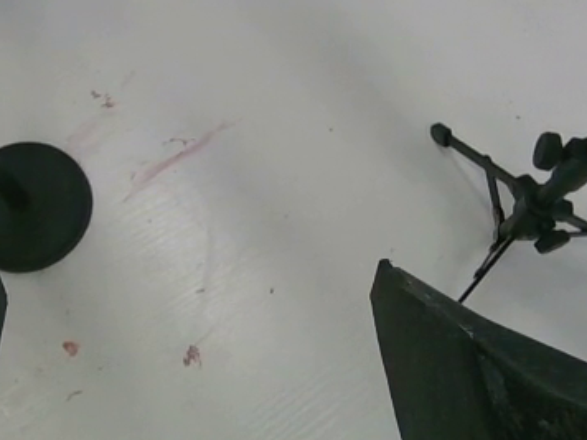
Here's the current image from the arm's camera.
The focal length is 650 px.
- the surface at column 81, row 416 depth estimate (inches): 18.2
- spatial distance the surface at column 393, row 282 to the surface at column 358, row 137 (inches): 16.5
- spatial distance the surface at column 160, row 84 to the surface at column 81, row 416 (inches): 11.1
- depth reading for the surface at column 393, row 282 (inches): 5.4
